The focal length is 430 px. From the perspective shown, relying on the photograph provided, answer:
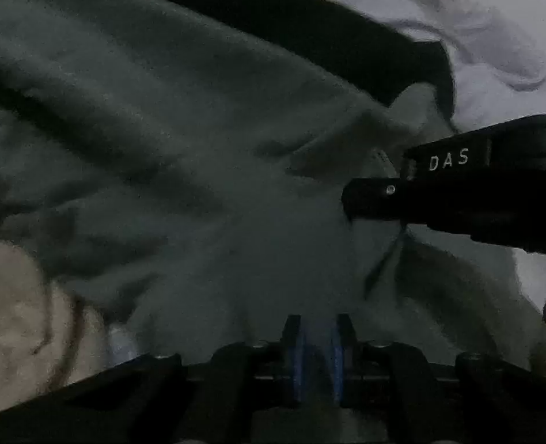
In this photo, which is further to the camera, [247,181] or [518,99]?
[518,99]

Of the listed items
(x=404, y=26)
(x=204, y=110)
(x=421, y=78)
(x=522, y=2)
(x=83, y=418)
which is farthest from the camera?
(x=522, y=2)

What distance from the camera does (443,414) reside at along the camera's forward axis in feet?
0.214

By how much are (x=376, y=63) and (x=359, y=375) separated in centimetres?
31.3

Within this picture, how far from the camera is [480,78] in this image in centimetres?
54.0

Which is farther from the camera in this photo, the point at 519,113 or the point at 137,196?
the point at 519,113

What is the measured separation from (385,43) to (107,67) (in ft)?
0.929

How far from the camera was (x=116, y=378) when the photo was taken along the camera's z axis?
0.082 metres

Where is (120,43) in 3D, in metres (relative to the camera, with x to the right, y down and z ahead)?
(-0.069, -0.077, 0.170)

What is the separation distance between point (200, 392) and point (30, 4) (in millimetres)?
164

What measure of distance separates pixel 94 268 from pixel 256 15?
10.19 inches

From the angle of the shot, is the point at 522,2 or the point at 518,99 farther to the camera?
the point at 522,2

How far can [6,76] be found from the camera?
0.430 ft

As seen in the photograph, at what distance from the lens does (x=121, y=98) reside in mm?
162

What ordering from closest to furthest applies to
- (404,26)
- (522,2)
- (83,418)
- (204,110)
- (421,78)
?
(83,418) → (204,110) → (421,78) → (404,26) → (522,2)

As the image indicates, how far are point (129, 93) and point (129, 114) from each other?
0.014 meters

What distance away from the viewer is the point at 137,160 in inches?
6.47

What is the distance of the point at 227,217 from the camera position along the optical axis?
180 millimetres

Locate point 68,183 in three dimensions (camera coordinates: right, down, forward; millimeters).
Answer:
(-76, -14, 147)

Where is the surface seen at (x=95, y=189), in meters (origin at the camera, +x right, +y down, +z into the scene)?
(-0.070, -0.012, 0.159)

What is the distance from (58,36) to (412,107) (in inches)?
9.05

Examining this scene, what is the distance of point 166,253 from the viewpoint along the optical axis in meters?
0.165

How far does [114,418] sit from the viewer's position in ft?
0.215
